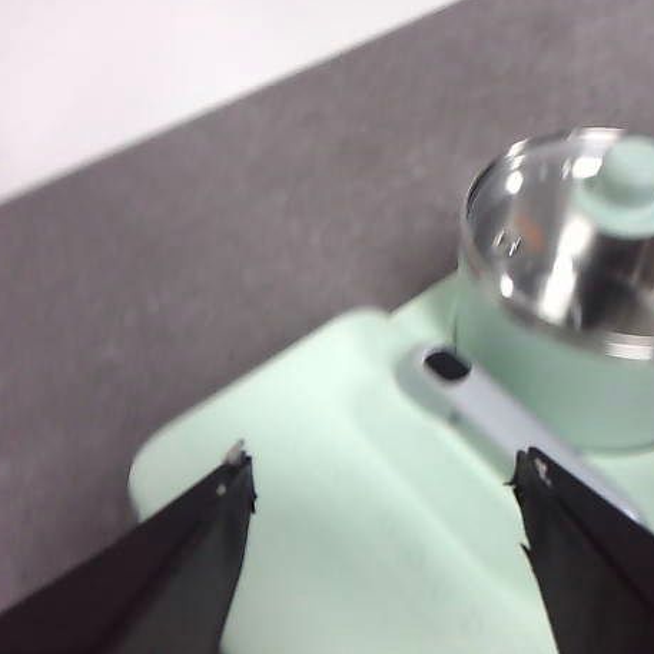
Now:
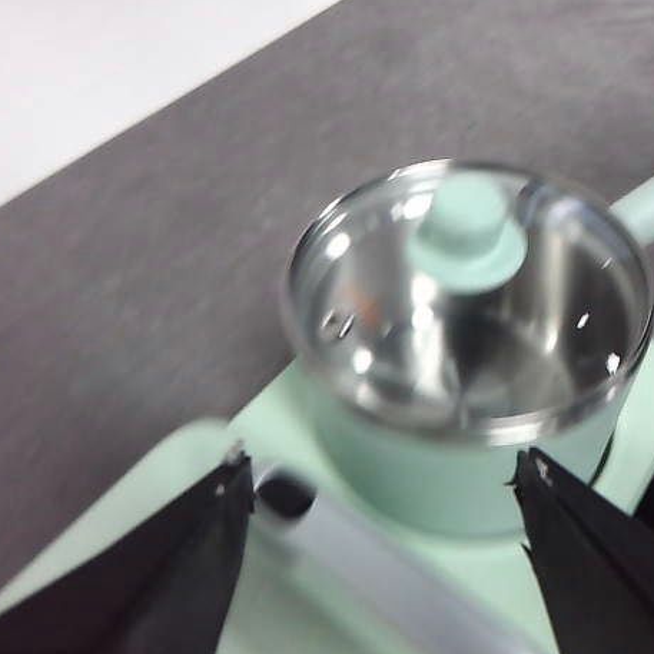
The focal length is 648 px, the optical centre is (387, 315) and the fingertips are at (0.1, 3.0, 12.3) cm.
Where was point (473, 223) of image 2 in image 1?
[640, 178]
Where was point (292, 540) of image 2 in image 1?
[453, 396]
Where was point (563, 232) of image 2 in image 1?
out of view
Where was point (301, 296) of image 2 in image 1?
[474, 217]
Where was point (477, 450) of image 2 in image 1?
[604, 357]
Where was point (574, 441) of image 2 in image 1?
out of view
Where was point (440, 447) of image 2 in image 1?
[575, 349]
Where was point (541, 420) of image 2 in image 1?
out of view
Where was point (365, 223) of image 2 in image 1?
[538, 170]
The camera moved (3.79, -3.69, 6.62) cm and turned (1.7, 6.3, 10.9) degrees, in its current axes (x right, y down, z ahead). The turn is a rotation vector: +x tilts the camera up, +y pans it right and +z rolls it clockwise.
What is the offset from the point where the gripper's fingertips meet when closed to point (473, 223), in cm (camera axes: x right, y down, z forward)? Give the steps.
In image 1: (640, 178)
Lens distortion: small
Without the rotation = (640, 178) rotated by (-1.7, -6.3, -10.9) degrees = (533, 165)
Shift in x = 533 - 473 = 60 px
Pixels from centre = 533 - 387 = 146 px
Depth = (focal length · move right - pixels from centre · move ahead) / shift = (648 · 3.79 - 146 · 6.62) / 60 = (2455.92 - 966.52) / 60 = 1489.4 / 60 = 24.8 cm
Right of the camera = (x - centre x) · depth / focal length = (473 - 387) · 24.8 / 648 = 3.3 cm
Down from the camera = (y - centre y) · depth / focal length = (223 - 315) · 24.8 / 648 = -3.5 cm
From the fingertips = (right, down, depth) - fingertips = (3.3, -3.5, 24.8) - (0.1, 3.0, 12.3) = (3.2, -6.5, 12.5) cm
Would the fingertips close on that exact spot? no
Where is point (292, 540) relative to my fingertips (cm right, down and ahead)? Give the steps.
In image 1: (453, 396)
Lens distortion: small
Without the rotation = (453, 396) rotated by (-1.7, -6.3, -10.9) degrees = (398, 408)
Shift in y = 408 - 540 = -132 px
Pixels from centre = 408 - 315 = 93 px
Depth = (focal length · move down - pixels from centre · move ahead) / shift = (648 · (-3.69) - 93 · 6.62) / (-132) = (-2391.12 - 615.66) / (-132) = -3006.78 / (-132) = 22.8 cm
Right of the camera = (x - centre x) · depth / focal length = (292 - 387) · 22.8 / 648 = -3.3 cm
Down from the camera = (y - centre y) · depth / focal length = (540 - 315) · 22.8 / 648 = 7.9 cm
From the fingertips = (right, down, depth) - fingertips = (-3.3, 7.9, 22.8) - (0.1, 3.0, 12.3) = (-3.4, 4.9, 10.5) cm
Would the fingertips close on that exact spot? no
